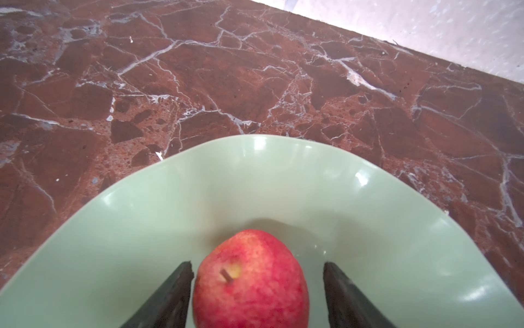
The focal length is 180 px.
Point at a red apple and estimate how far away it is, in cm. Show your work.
Pixel: (251, 281)
Edge pixels: (196, 278), (304, 278)
Size in pixels = 304 − 196 = 108 px
Real size ≈ 5.2 cm
Distance = focal length × real size ÷ size in pixels = 180 × 5.2 ÷ 108 = 8.7 cm
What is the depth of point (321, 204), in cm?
11.3
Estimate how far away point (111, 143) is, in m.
0.162
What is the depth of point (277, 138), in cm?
10.5
